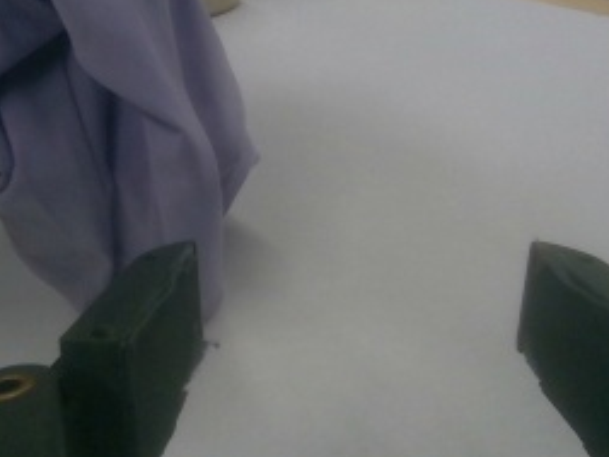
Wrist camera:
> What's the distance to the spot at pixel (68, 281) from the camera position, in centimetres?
19.0 centimetres
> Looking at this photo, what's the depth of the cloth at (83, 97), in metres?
0.170 metres
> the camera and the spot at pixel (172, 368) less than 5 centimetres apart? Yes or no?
no
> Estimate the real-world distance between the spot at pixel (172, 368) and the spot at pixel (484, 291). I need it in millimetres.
152 millimetres
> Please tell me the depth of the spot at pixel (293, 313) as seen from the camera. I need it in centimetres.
20.6 centimetres
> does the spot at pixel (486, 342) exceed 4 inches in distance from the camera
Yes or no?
yes
